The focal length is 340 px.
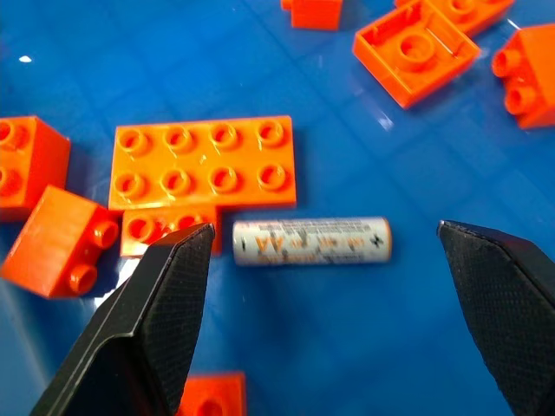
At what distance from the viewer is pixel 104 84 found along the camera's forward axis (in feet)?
0.471

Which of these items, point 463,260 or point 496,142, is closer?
point 463,260

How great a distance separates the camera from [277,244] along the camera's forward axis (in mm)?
107

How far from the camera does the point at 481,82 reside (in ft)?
0.450

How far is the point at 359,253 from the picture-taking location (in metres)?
0.108

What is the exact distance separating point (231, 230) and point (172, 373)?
0.057 meters

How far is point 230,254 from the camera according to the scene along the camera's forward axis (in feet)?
0.378

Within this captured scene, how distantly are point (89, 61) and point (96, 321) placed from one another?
0.130m

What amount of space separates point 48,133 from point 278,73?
0.090 metres

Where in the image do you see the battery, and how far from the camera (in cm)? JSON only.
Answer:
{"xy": [312, 239], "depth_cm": 10.7}

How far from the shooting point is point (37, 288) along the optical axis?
97 mm

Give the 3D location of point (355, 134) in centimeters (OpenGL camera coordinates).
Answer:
(3.2, 2.8, -13.2)

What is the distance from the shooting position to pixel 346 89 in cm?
13.9

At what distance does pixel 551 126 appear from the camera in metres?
0.132

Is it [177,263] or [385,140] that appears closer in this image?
[177,263]

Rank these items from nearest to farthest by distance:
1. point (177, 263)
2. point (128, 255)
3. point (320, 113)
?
point (177, 263) < point (128, 255) < point (320, 113)

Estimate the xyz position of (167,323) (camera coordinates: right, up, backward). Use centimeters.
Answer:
(-2.1, -2.3, -6.7)

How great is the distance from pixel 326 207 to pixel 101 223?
75 mm
